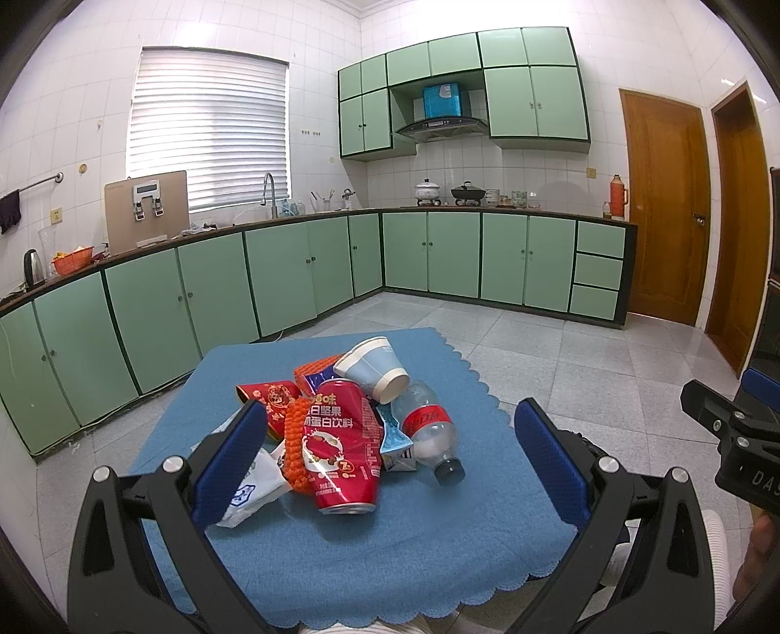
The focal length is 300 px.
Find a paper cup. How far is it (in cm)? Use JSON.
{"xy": [373, 368], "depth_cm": 38.3}
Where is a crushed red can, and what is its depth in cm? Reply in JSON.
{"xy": [340, 443], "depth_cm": 30.5}
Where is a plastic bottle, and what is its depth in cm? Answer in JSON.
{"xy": [430, 429], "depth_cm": 33.7}
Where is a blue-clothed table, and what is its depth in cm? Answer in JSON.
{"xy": [340, 560], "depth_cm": 21.7}
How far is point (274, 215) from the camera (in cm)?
215.2
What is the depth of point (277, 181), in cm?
223.4
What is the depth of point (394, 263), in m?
2.71
